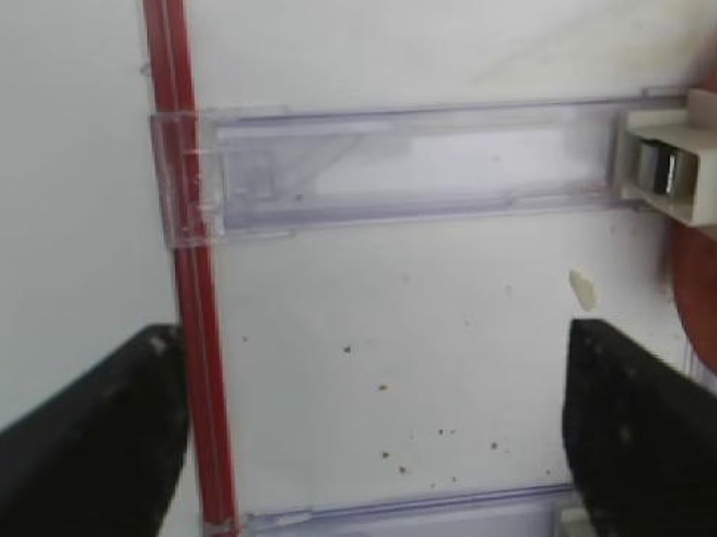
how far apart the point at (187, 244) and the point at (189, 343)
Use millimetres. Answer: Approx. 33 millimetres.
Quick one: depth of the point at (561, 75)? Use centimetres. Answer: Approx. 20.5 centimetres.
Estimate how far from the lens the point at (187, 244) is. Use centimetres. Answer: Approx. 21.4 centimetres.
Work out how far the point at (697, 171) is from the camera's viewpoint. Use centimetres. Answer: Approx. 17.5 centimetres.
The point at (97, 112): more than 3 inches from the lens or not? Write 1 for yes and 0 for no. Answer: 1
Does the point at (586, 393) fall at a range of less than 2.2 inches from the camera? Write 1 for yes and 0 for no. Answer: 0
